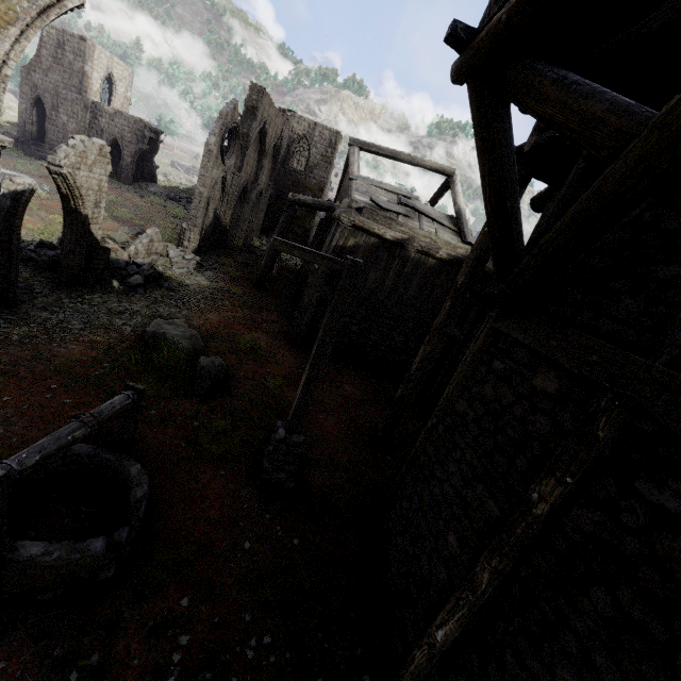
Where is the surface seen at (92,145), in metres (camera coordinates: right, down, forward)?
(-7.15, -5.62, 9.80)

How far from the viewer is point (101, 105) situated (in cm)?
3173

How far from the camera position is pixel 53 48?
2992 cm

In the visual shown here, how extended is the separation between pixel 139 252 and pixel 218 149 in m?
7.36

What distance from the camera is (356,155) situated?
1473 cm

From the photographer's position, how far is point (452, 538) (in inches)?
182

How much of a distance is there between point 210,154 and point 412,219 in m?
11.1

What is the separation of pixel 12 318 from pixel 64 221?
138 inches

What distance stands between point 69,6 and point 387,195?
9905 millimetres

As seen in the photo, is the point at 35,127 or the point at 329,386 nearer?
the point at 329,386

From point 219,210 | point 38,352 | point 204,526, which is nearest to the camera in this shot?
point 204,526

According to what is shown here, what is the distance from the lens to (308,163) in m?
31.2

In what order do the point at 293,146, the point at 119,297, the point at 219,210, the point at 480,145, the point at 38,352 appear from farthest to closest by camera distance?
1. the point at 293,146
2. the point at 219,210
3. the point at 119,297
4. the point at 38,352
5. the point at 480,145

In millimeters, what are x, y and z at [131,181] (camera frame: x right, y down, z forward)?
(-20571, -15651, 33500)

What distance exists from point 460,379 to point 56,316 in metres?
10.4

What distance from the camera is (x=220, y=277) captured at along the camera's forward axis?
54.5ft

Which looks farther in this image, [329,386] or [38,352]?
[329,386]

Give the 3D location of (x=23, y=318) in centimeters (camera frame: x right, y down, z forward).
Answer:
(-816, -56, 877)

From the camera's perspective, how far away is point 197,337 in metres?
10.4

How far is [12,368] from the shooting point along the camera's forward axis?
7203 millimetres

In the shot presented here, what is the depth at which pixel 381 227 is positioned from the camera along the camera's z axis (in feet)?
40.0

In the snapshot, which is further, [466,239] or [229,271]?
[229,271]

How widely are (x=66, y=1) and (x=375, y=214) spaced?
9.11m
